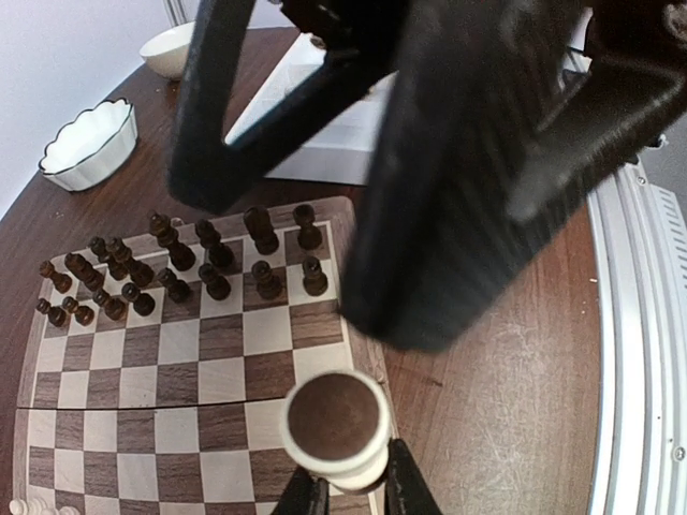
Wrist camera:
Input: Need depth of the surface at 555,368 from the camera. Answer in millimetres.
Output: 214mm.
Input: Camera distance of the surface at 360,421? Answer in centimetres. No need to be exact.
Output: The depth is 5cm.
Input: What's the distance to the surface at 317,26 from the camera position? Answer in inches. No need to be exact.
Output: Its depth is about 3in.
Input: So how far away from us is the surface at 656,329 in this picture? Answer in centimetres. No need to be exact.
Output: It's about 22cm away.
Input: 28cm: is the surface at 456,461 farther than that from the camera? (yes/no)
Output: No
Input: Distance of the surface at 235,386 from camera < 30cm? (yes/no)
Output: Yes
